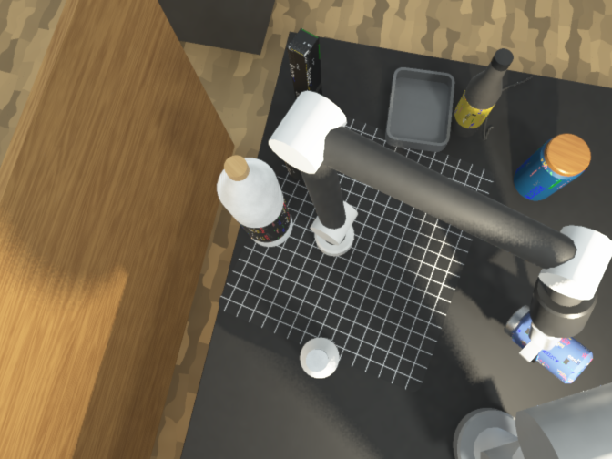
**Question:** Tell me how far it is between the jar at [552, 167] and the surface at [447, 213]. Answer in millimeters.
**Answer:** 399 mm

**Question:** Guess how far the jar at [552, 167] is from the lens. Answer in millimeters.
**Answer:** 737 mm

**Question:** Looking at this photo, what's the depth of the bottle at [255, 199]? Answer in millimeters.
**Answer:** 639 mm

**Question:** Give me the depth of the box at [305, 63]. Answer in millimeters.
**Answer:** 768 mm

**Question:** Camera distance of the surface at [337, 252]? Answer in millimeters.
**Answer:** 839 mm

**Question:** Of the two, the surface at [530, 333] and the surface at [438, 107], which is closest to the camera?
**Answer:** The surface at [530, 333]

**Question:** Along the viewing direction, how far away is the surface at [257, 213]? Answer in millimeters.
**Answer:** 660 mm

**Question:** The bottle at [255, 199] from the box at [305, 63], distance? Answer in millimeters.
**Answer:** 281 mm

